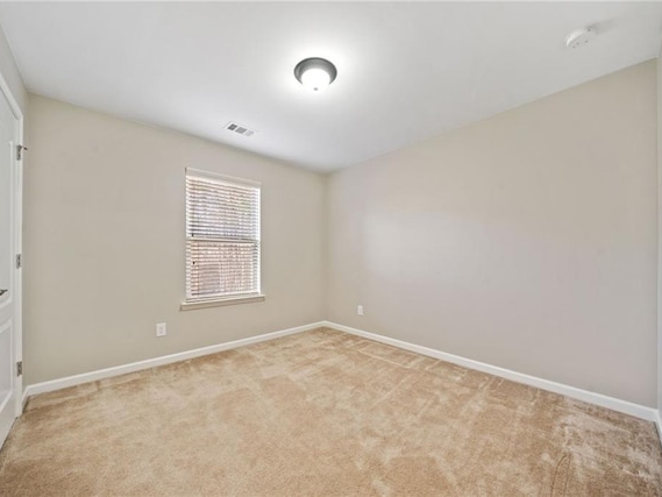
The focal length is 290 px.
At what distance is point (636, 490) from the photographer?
4.70 ft

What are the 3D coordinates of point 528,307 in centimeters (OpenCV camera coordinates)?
(171, 51, 255)

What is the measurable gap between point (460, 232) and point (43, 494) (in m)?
3.39

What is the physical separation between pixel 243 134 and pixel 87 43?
142 centimetres

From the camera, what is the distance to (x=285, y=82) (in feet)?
7.33

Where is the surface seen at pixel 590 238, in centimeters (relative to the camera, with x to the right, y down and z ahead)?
(198, -8, 225)

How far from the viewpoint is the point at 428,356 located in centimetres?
320

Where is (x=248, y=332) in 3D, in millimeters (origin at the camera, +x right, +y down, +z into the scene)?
(-1017, 1031, 3631)

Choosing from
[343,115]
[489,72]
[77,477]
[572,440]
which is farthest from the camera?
[343,115]

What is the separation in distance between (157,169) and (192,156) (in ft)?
1.27

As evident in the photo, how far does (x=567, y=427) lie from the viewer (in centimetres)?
192

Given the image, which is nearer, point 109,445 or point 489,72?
point 109,445

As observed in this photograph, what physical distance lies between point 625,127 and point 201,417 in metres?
3.64

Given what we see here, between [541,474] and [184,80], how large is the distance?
3.34 meters

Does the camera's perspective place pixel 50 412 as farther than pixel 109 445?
Yes

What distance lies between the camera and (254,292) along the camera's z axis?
3.75 meters

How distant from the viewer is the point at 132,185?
2.79 metres

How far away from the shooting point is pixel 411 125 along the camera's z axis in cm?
298

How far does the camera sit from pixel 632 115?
82.7 inches

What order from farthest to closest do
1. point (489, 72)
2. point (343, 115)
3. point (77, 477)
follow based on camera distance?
point (343, 115)
point (489, 72)
point (77, 477)

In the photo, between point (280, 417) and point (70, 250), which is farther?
point (70, 250)

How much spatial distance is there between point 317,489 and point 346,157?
3.40 metres

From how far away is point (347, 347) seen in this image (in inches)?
139
